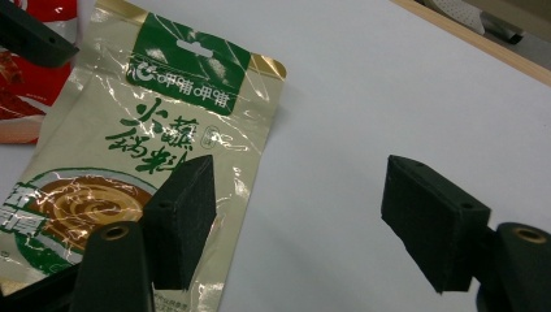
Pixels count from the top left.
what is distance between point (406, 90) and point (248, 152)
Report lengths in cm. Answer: About 16 cm, straight-line.
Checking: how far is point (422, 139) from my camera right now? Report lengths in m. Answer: The camera is 0.22 m from point (422, 139).
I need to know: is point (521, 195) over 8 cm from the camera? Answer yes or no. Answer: yes
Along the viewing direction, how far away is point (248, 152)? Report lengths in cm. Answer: 18 cm from the camera.
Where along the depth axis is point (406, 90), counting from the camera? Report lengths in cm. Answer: Estimated at 25 cm.
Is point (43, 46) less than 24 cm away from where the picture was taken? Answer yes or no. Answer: yes
